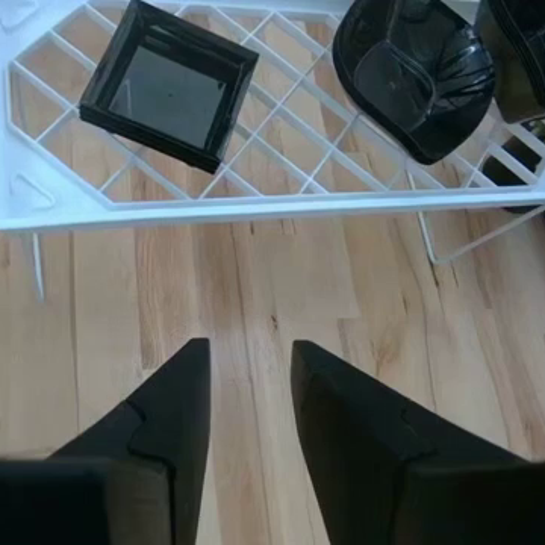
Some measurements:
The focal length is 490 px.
**How far off is the long white lattice-patterned tray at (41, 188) from whoever took this picture?**
about 208 millimetres

**Which way is the long white lattice-patterned tray from the gripper, left or right?**
left

**Is the square black plate at (171, 76) less than 70 millimetres away from the gripper tips or not?**
no

